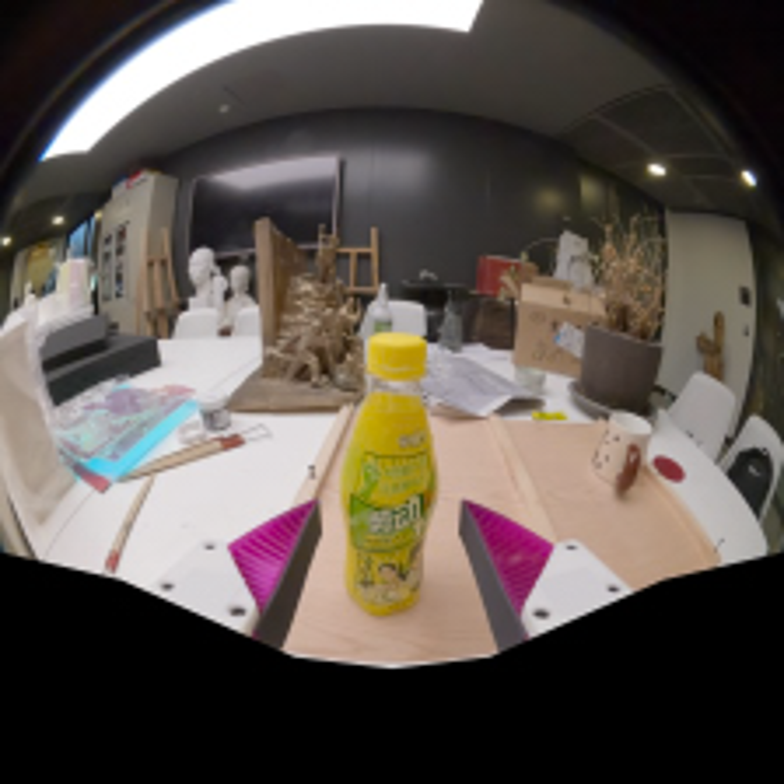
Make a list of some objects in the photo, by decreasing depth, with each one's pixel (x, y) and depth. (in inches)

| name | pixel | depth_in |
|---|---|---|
| white plaster bust | [239, 274] | 89.0 |
| white plaster bust | [211, 288] | 85.1 |
| white chair | [407, 316] | 73.7 |
| white chair | [194, 323] | 63.2 |
| white chair | [246, 323] | 59.9 |
| brown cardboard box | [544, 309] | 33.7 |
| brown wooden sculpture | [313, 351] | 24.4 |
| dark potted dried plant | [621, 362] | 20.7 |
| small glass jar | [215, 414] | 19.1 |
| paintbrush | [215, 446] | 16.9 |
| white spotted mug | [621, 453] | 14.1 |
| yellow plastic bottle | [390, 488] | 6.3 |

